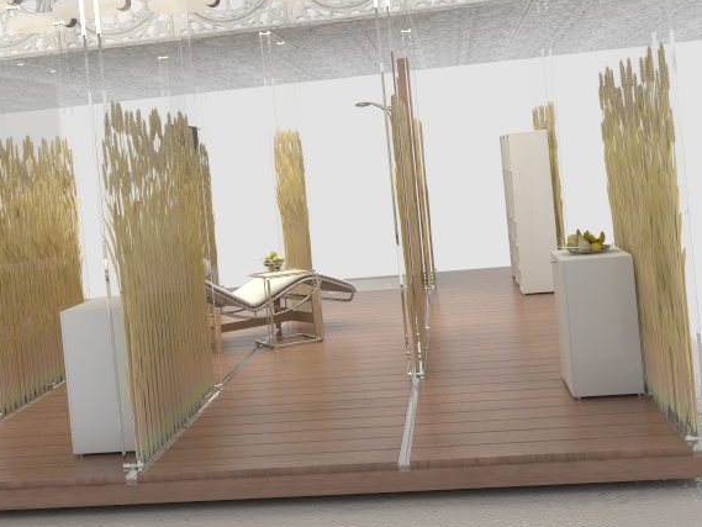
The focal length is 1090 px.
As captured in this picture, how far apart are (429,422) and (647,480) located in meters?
1.12

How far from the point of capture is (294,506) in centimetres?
495

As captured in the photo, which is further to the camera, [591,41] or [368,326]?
[591,41]

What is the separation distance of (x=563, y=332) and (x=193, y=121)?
2.50 m

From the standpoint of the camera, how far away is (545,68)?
10.3m

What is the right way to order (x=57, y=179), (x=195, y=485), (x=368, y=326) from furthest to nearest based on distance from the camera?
(x=368, y=326) > (x=57, y=179) > (x=195, y=485)

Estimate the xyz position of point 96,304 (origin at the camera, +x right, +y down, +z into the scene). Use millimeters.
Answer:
(-1313, 211, 5611)

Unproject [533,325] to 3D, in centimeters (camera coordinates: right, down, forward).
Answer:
(136, 46, 835)

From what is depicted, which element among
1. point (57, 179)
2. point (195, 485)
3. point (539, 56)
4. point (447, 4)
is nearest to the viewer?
point (195, 485)

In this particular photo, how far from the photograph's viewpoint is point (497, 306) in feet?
31.1

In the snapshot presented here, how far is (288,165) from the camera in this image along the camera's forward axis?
10.3 meters

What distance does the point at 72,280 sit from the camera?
785 centimetres

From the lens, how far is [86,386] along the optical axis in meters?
5.42

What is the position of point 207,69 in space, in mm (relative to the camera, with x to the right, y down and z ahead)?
(-1947, -2636, 14678)

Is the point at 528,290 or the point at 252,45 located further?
the point at 252,45

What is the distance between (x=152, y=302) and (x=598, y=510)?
7.57 feet

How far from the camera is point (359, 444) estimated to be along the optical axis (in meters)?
5.27

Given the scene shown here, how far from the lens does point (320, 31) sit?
38.9ft

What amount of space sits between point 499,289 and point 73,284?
442 centimetres

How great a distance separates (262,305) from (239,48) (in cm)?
460

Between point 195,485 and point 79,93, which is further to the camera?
point 79,93

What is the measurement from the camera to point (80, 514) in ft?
16.7

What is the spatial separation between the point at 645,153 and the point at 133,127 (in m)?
2.44
